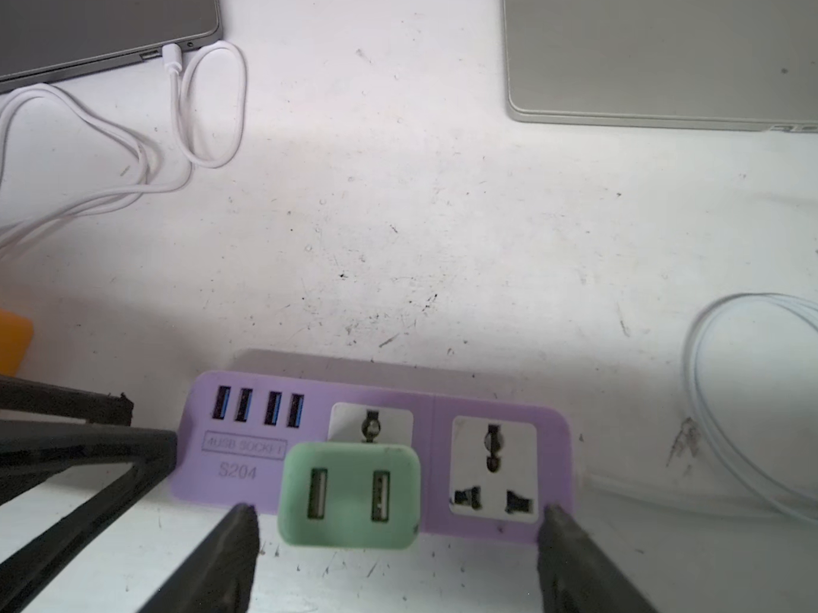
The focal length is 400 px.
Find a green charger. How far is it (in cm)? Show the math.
Location: (349, 486)
Opposite edges: (281, 494), (420, 496)
Apparent size = sqrt((420 - 281)^2 + (496 - 494)^2) = 139 px
Real size ≈ 4.1 cm
Distance from the camera = focal length * real size / apparent size = 400 * 4.1 / 139 = 11.8 cm
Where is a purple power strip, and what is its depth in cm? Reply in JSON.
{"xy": [231, 454], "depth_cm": 15.7}
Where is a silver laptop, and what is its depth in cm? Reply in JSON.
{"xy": [690, 36], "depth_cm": 25.9}
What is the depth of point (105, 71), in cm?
26.9
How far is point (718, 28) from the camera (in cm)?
26.1
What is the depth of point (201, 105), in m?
0.259
